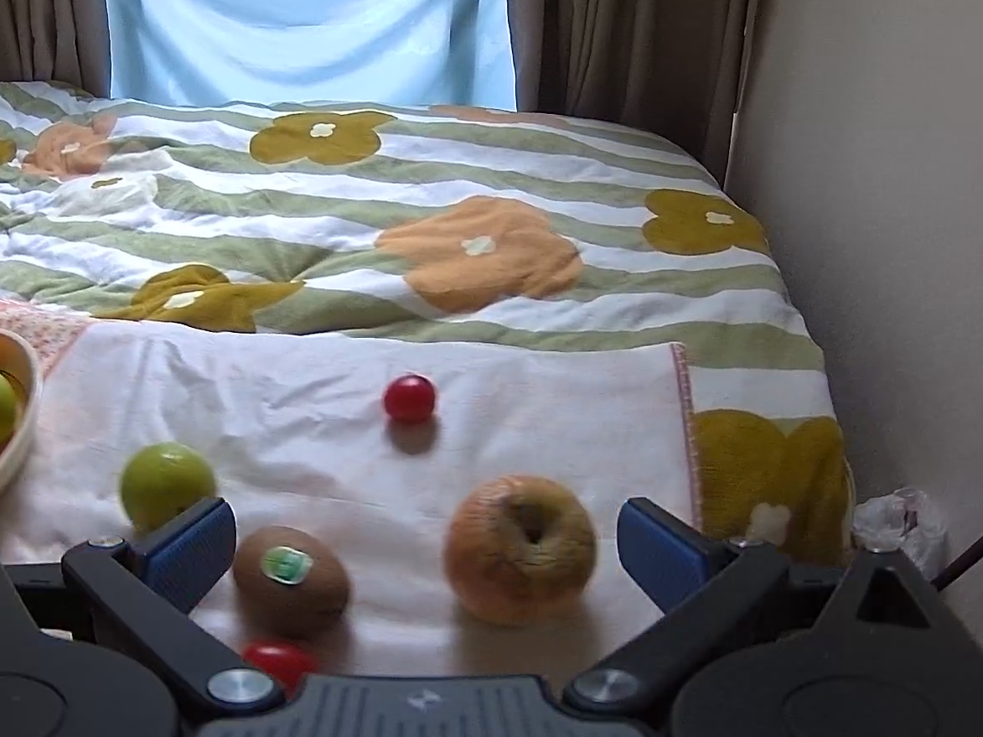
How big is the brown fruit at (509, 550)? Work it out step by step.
Real size ≈ 6.8 cm
Edges: (444, 550), (596, 550)
Apparent size = 596 − 444 = 152 px
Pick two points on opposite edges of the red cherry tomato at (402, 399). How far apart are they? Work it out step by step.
Real size ≈ 3.2 cm
Edges: (383, 399), (435, 399)
Apparent size = 435 − 383 = 52 px
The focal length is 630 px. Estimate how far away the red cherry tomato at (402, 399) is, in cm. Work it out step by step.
Distance = focal length × real size / apparent size = 630 × 3.2 / 52 = 38.8 cm
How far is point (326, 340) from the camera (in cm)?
46.2
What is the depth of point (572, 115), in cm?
139.3
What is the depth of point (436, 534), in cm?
32.4
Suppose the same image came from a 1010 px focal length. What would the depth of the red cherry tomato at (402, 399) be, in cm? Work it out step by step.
Distance = focal length × real size / apparent size = 1010 × 3.2 / 52 = 62.2 cm
